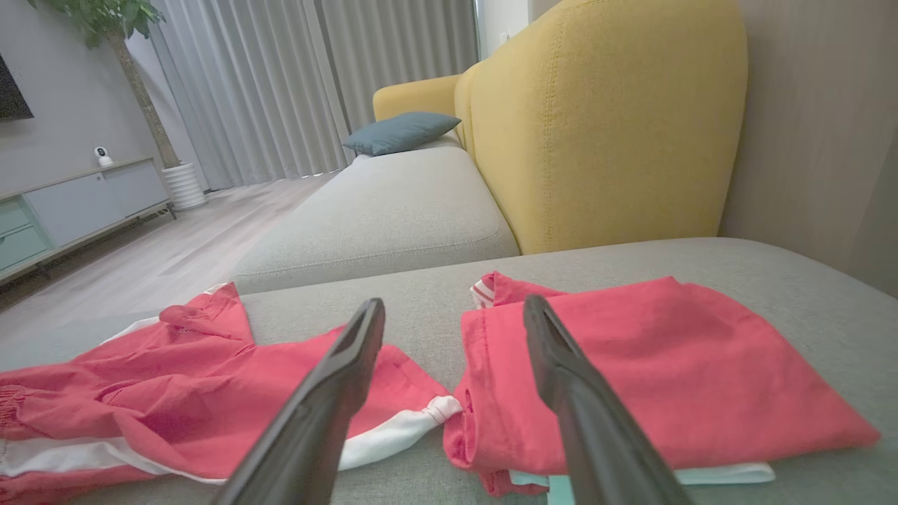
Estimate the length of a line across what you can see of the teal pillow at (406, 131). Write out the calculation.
Actual span ≈ 53.8 cm
Endpoints: (350, 149), (453, 117)
Span in the image = sqrt((453 - 350)^2 + (149 - 117)^2) = 108 px
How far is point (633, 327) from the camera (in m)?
0.214
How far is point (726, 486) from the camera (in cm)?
16.5
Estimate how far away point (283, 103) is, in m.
3.333
